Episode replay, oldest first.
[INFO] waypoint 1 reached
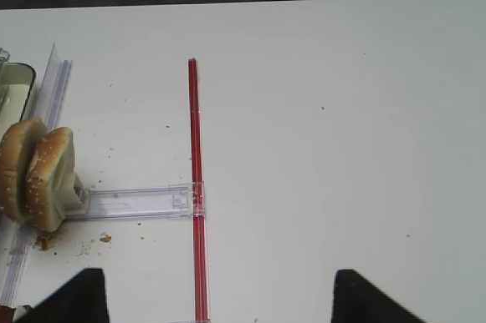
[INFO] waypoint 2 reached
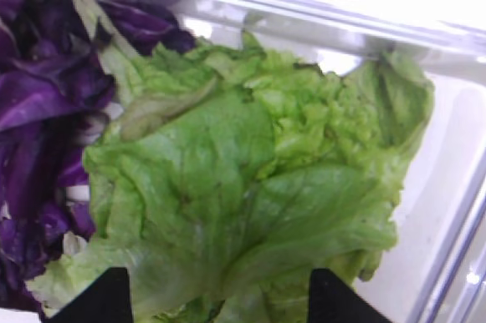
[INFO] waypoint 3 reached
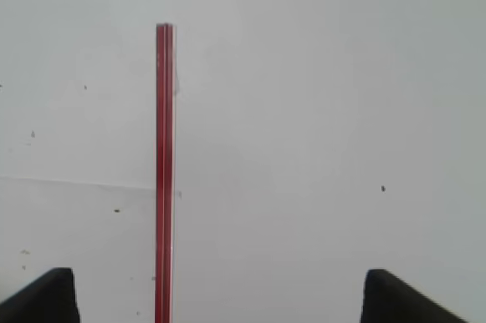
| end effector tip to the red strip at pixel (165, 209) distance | 6.6 inches |
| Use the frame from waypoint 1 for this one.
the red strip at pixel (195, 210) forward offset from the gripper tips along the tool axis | 10.5 inches |
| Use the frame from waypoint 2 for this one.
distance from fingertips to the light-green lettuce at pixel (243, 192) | 1.3 inches |
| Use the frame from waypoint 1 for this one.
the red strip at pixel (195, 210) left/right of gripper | Left |
